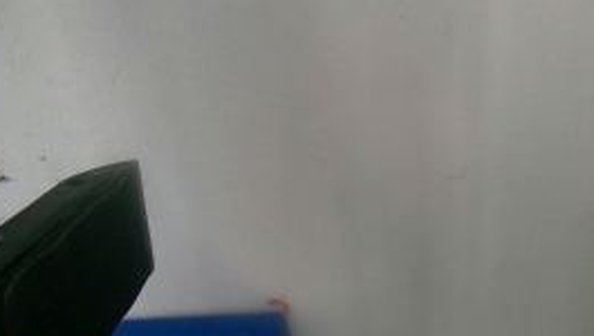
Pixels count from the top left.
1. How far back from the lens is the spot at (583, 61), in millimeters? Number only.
169
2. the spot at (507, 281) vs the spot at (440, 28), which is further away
spot at (507, 281)
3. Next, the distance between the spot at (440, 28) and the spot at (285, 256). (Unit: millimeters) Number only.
117
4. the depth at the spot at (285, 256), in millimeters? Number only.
220
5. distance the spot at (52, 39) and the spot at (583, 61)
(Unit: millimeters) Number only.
201
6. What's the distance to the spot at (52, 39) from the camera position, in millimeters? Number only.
194
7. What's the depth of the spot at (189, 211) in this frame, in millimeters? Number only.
218
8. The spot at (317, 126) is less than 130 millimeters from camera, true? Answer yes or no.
No
